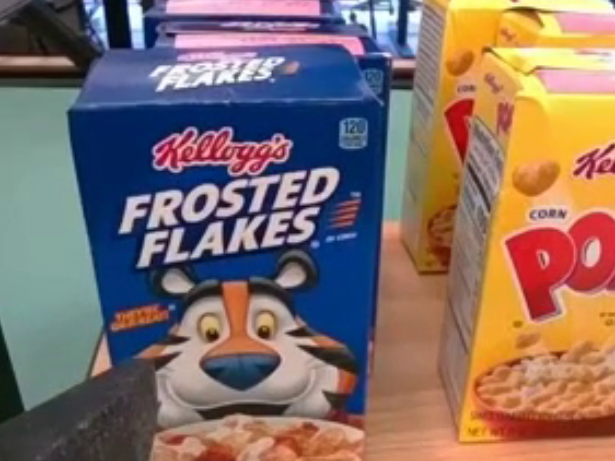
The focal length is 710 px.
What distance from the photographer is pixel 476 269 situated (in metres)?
0.209

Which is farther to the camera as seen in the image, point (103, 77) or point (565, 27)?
point (565, 27)

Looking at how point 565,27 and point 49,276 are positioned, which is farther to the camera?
point 49,276

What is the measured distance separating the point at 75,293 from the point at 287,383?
234 mm

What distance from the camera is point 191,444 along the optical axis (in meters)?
0.207

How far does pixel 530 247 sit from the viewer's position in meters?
0.196

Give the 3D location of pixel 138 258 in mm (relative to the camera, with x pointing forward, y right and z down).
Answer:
(178, -42, 7)

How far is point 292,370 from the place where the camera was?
0.197m

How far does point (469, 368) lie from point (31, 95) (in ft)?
2.115

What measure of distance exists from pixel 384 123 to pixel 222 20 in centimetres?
8.7

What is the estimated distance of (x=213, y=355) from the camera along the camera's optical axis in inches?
7.58

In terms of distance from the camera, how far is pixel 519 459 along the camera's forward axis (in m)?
0.220

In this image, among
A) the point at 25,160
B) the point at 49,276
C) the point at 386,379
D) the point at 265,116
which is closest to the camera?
the point at 265,116

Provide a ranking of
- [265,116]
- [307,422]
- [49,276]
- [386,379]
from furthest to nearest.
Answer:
[49,276] > [386,379] > [307,422] > [265,116]

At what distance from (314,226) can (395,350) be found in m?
0.112

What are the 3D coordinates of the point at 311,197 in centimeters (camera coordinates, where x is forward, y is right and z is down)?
(17.5, 0.1, -0.8)

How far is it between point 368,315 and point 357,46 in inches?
3.15

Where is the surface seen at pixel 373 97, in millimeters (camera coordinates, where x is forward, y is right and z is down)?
(167, 16, -31)

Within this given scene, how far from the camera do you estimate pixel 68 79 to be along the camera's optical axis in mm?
724

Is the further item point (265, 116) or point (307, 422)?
point (307, 422)

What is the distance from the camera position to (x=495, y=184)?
192 mm

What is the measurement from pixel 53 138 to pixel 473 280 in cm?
50.2

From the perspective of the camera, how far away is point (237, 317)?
18.8 centimetres
